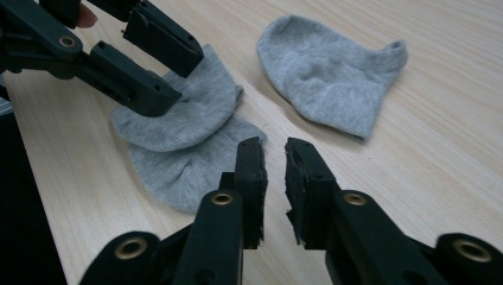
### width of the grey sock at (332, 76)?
3.5in

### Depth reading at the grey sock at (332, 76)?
6.8in

